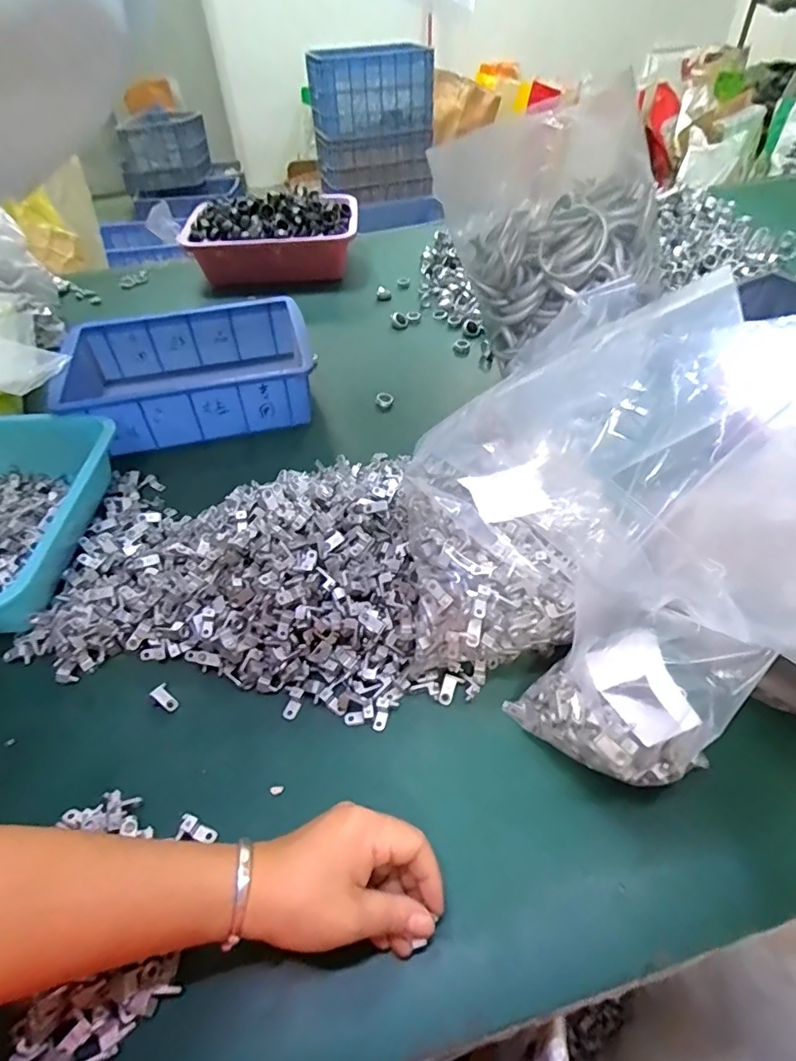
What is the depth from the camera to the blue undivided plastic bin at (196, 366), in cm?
71.4
